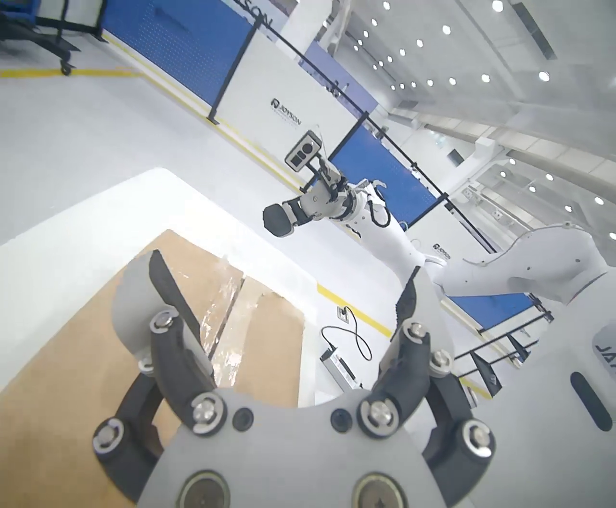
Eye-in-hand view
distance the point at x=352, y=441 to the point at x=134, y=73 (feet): 11.2
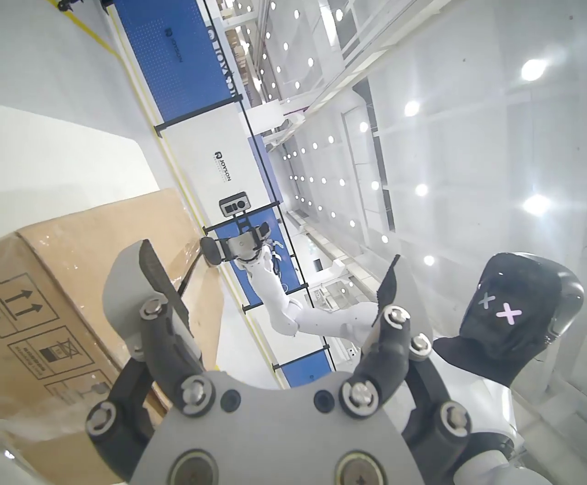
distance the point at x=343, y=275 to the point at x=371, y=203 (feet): 7.3
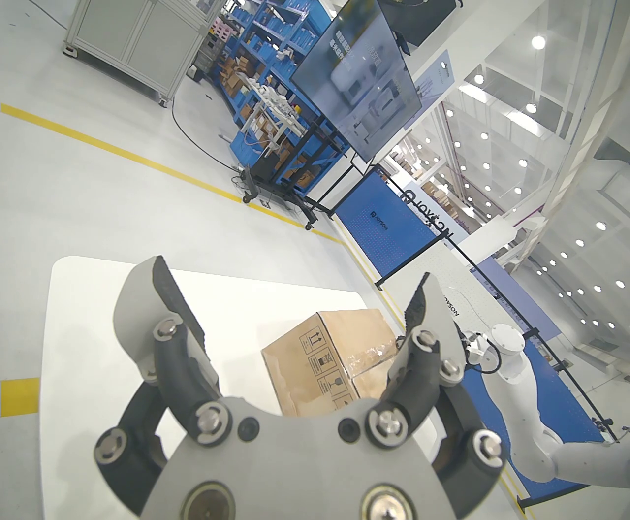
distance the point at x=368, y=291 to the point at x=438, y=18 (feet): 10.4
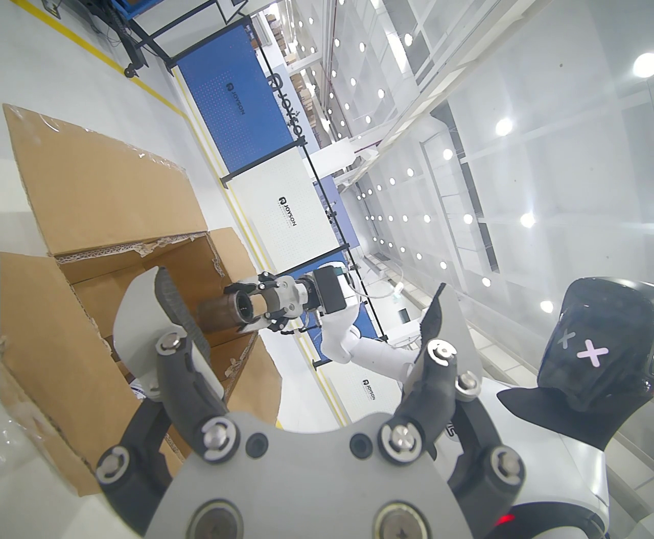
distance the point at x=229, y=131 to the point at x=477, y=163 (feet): 14.6
